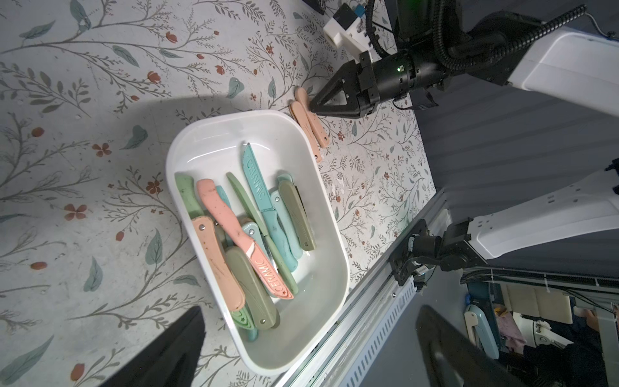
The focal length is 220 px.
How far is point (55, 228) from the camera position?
17.4cm

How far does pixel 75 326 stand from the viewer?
17.4cm

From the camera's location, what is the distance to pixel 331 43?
0.350 m

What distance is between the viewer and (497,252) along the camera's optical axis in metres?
0.392

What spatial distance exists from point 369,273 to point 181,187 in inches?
14.13

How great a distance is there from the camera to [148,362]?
6.5 centimetres

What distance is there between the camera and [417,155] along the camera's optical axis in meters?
0.629

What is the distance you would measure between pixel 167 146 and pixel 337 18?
0.294 m

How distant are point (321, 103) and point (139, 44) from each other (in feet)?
0.783

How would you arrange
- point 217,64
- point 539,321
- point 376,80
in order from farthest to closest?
point 539,321
point 376,80
point 217,64

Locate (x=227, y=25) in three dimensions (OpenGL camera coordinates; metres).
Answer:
(-0.110, 0.213, -0.293)

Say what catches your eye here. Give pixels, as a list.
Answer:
- white storage box (174, 154)

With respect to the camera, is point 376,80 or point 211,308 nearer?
point 211,308

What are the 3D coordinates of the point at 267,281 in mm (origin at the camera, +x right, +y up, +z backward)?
(-50, -99, -261)

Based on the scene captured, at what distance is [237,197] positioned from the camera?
10.73 inches

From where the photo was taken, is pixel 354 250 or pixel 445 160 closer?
pixel 354 250

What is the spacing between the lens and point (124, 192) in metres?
0.204

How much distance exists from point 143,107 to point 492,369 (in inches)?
11.92
